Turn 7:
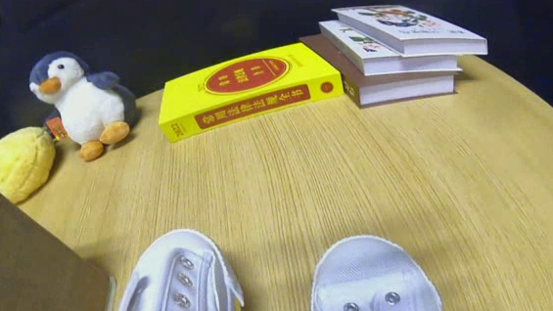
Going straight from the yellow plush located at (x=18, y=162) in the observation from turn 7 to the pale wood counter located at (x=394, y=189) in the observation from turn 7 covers 550 millimetres.
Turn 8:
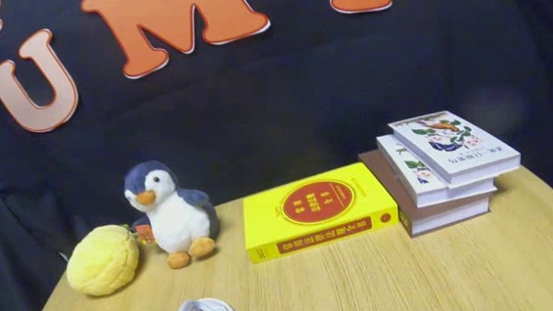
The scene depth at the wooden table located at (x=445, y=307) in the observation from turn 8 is 318 millimetres.
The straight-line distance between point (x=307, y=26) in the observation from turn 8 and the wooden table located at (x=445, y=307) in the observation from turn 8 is 646 millimetres.
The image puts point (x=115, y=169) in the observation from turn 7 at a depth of 429 millimetres.
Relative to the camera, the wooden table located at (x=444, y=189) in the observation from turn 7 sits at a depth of 282 millimetres.
